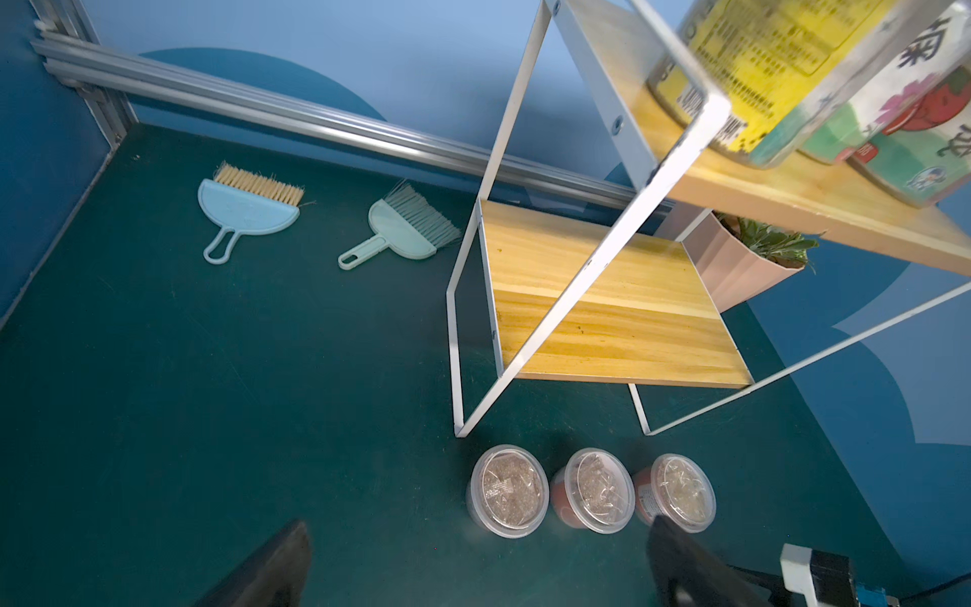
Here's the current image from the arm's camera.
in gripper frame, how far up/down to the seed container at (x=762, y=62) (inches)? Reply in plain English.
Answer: Move the gripper 4.5 inches up.
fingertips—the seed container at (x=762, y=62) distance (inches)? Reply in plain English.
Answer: 7.4 inches from the fingertips.
